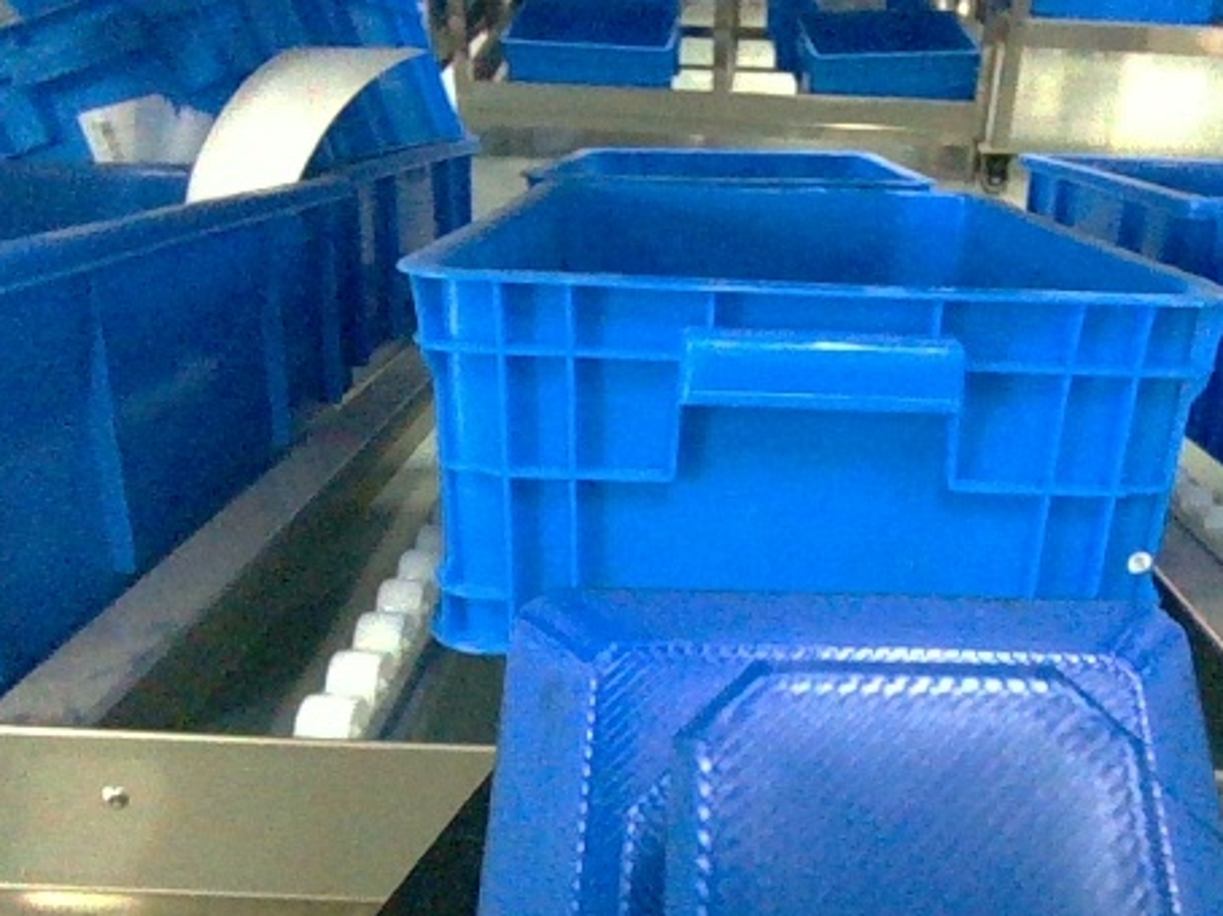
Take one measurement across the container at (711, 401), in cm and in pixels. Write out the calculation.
Actual size ≈ 29.8 cm
Edge pixels: (439, 424), (1207, 360)
Size in pixels = √((1207 - 439)² + (424 - 360)²) = 771 px
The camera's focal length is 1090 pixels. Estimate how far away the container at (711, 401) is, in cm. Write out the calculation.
Depth = focal length × actual size / size in pixels = 1090 × 29.8 / 771 = 42.1 cm
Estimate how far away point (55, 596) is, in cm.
45.7
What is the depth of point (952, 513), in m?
0.44
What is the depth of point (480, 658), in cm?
53.1
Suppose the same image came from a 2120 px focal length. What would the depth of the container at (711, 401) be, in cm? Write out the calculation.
Depth = focal length × actual size / size in pixels = 2120 × 29.8 / 771 = 81.9 cm
